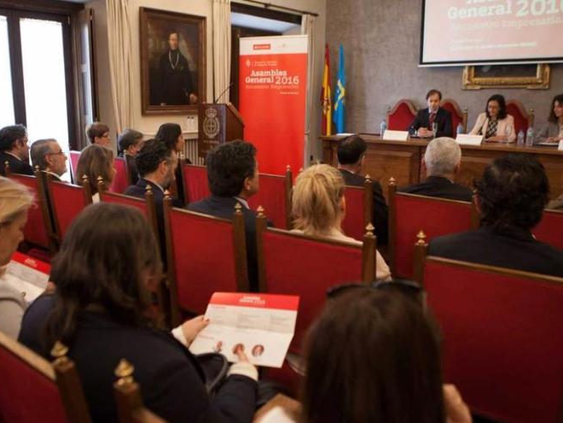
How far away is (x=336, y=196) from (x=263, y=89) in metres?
4.96

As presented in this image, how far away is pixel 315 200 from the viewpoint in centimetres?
200

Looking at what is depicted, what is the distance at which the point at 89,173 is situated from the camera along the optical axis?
3185mm

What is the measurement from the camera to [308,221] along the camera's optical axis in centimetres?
205

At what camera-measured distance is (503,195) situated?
5.77 feet

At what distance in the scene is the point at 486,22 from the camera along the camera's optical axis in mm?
6714

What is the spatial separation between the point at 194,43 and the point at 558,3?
4.34m

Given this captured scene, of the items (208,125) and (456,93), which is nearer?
(208,125)

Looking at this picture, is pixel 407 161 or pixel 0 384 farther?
pixel 407 161

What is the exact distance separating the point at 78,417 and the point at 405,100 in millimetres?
7449

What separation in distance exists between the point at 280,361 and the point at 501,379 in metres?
0.67

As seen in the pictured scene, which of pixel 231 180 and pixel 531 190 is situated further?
pixel 231 180

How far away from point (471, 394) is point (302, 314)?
602 millimetres

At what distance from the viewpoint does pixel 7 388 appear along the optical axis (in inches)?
40.0

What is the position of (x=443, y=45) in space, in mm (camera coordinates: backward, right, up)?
(-7181, 2198, 2253)

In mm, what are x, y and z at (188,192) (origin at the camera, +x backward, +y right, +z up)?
(-4024, -721, 145)

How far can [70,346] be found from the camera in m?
1.01

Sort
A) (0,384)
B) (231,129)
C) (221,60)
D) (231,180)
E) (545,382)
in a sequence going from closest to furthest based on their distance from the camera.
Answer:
1. (0,384)
2. (545,382)
3. (231,180)
4. (231,129)
5. (221,60)

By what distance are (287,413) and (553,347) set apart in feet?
2.85

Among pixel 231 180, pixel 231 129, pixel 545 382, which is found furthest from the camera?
pixel 231 129

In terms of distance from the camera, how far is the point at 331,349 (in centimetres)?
69

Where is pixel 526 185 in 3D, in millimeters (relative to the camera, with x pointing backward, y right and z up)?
(-1749, 809, 87)

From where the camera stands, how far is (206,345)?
4.85 ft
